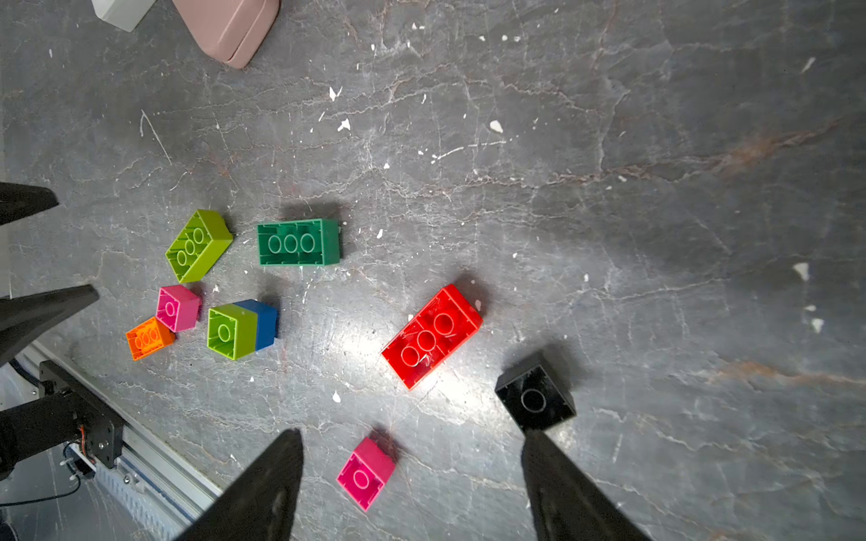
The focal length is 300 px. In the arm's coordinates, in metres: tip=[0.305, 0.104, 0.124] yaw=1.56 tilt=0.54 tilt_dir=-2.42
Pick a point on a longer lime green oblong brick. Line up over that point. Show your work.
Longer lime green oblong brick: at (203, 241)
Going straight down, the gripper lands at: (484, 338)
Error right in the image ~ -0.247 m
Error up in the image ~ 0.061 m
Image right, in the arm's axes = (cos(yaw), sin(yaw)) = (cos(1.56), sin(1.56)) = (0.011, 1.000)
Image up, in the arm's axes = (-sin(yaw), cos(yaw)) = (-1.000, 0.011)
Move = error right * image right + error up * image up = -0.247 * (0.011, 1.000) + 0.061 * (-1.000, 0.011) = (-0.064, -0.246) m
New position = tip + move = (0.305, 0.104) + (-0.064, -0.246) = (0.241, -0.142) m
Length of the move = sqrt((-0.064)**2 + (-0.246)**2) = 0.254 m
Lined up before moving (within 0.02 m)? 0.254 >= 0.02, so no
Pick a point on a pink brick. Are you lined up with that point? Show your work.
Pink brick: at (178, 303)
Going straight down, the gripper lands at: (484, 338)
Error right in the image ~ -0.285 m
Error up in the image ~ 0.006 m
Image right, in the arm's axes = (cos(yaw), sin(yaw)) = (cos(1.56), sin(1.56)) = (0.011, 1.000)
Image up, in the arm's axes = (-sin(yaw), cos(yaw)) = (-1.000, 0.011)
Move = error right * image right + error up * image up = -0.285 * (0.011, 1.000) + 0.006 * (-1.000, 0.011) = (-0.009, -0.285) m
New position = tip + move = (0.305, 0.104) + (-0.009, -0.285) = (0.296, -0.181) m
Length of the move = sqrt((-0.009)**2 + (-0.285)**2) = 0.285 m
Lined up (within 0.02 m)? 0.285 >= 0.02, so no
